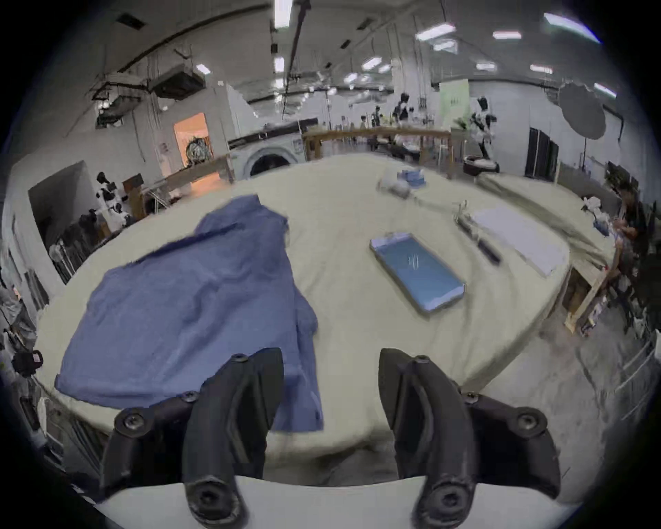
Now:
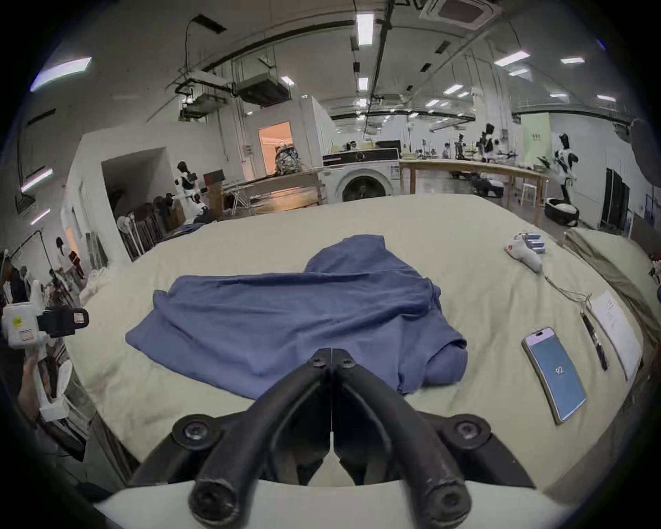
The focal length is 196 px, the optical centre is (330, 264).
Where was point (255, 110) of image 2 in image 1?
[170, 104]
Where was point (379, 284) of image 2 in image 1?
[245, 229]
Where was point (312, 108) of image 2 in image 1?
[227, 95]
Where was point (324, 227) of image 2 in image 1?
[221, 202]
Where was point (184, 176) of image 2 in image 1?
[104, 187]
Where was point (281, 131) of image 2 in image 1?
[196, 122]
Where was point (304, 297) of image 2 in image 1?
[190, 251]
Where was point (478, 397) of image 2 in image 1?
[311, 290]
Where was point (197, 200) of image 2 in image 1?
[119, 210]
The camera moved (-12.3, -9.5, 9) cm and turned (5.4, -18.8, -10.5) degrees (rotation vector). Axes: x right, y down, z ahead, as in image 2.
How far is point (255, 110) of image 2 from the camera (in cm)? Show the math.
Match in image 1: (170, 104)
Lens distortion: too large to triangulate
Depth by eye ~ 491.7 cm
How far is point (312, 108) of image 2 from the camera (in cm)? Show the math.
Match in image 1: (227, 95)
Lens distortion: too large to triangulate
Depth by eye ~ 487.3 cm
